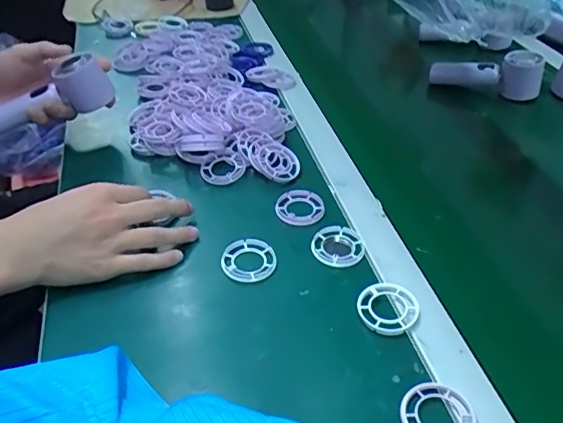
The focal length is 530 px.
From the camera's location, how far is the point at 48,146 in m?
1.169

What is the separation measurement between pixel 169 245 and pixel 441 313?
268 mm

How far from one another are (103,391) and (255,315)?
233mm

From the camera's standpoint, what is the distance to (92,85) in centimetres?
70.3

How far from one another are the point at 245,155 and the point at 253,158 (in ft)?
0.044

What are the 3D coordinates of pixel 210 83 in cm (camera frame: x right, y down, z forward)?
(-11.2, -20.1, 83.0)

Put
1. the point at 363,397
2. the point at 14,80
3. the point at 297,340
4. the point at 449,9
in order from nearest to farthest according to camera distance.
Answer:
the point at 363,397
the point at 297,340
the point at 14,80
the point at 449,9

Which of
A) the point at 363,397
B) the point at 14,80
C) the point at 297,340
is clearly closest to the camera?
the point at 363,397

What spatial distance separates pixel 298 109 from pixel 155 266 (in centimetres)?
37.2

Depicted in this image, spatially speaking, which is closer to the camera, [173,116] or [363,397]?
[363,397]

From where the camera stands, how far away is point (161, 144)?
0.671 meters

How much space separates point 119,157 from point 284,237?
297mm

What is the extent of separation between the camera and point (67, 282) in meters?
0.485

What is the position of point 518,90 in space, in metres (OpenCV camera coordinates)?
(0.362, -0.185, 0.804)

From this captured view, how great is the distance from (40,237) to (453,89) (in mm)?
666

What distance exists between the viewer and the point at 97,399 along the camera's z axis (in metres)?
0.257

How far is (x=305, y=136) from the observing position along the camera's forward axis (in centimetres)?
72.0

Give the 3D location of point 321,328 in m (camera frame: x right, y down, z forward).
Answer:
(0.035, 0.103, 0.466)

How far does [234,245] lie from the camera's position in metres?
0.536

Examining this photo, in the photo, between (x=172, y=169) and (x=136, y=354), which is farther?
(x=172, y=169)

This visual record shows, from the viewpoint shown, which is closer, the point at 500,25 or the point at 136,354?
the point at 136,354

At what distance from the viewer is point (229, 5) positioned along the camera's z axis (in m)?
1.185

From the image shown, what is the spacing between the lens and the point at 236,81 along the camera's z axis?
0.856m
